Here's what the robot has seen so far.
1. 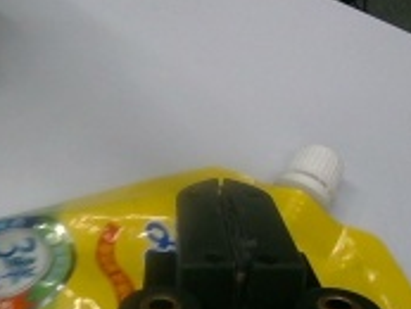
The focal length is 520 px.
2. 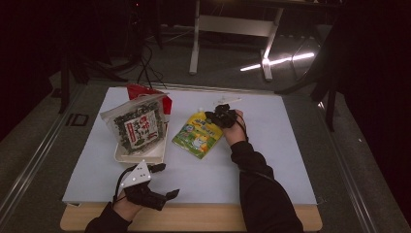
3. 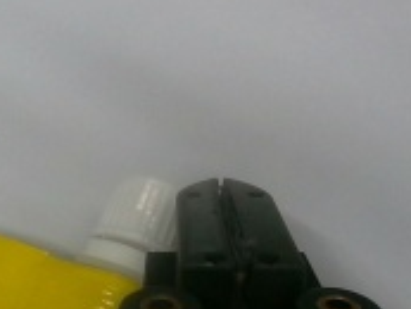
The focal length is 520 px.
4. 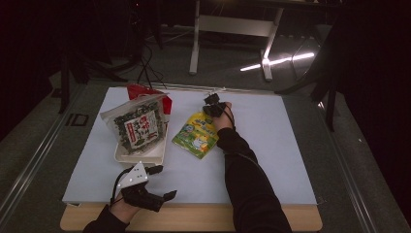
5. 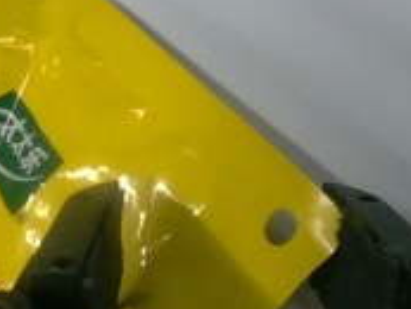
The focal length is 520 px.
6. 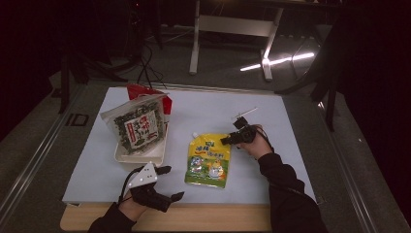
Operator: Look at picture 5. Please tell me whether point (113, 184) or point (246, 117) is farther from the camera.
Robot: point (246, 117)
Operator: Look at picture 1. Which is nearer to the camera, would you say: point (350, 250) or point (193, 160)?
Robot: point (350, 250)
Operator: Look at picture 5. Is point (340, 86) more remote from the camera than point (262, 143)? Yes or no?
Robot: yes
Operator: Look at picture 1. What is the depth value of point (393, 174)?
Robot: approx. 0.213 m
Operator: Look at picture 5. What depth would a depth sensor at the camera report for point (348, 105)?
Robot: approx. 0.130 m
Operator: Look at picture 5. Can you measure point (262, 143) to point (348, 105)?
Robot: approx. 0.045 m
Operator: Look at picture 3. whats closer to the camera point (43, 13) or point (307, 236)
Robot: point (307, 236)
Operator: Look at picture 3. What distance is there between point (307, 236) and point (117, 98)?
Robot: approx. 0.061 m
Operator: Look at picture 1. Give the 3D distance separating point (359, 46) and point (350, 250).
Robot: approx. 0.130 m
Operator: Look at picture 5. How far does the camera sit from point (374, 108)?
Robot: approx. 0.129 m
